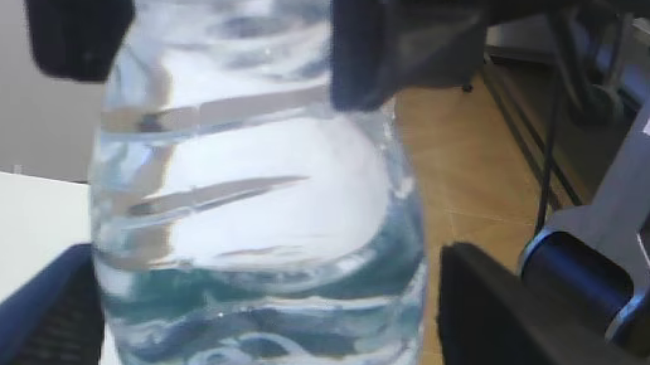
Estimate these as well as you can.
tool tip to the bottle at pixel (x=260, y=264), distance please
2.6 cm

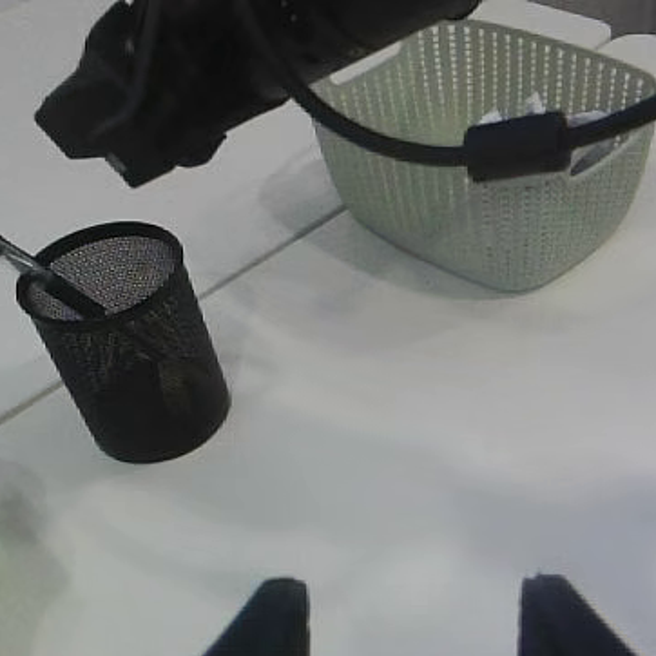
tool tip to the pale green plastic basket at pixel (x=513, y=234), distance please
42.6 cm

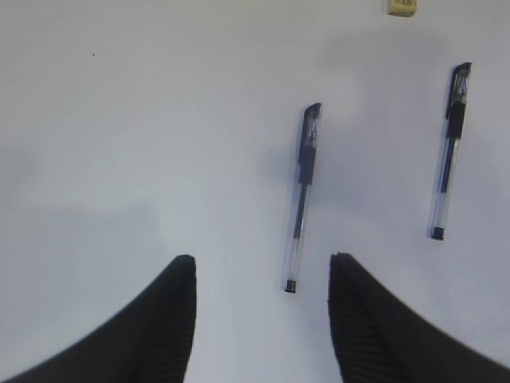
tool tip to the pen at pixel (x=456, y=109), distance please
27.2 cm

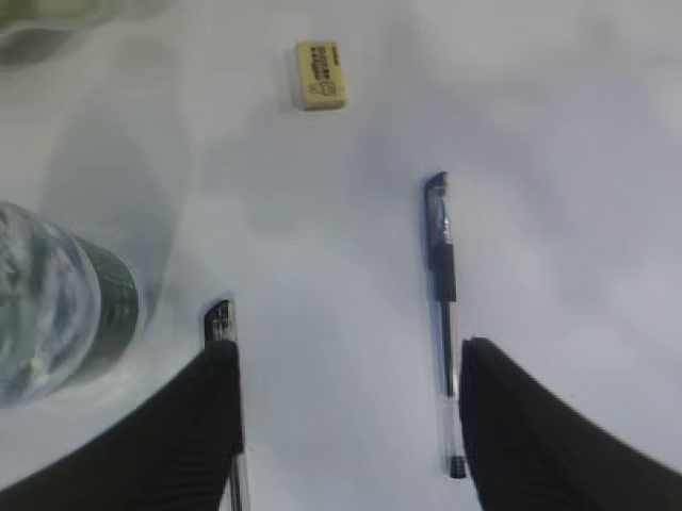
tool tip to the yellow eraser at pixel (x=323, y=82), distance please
18.6 cm

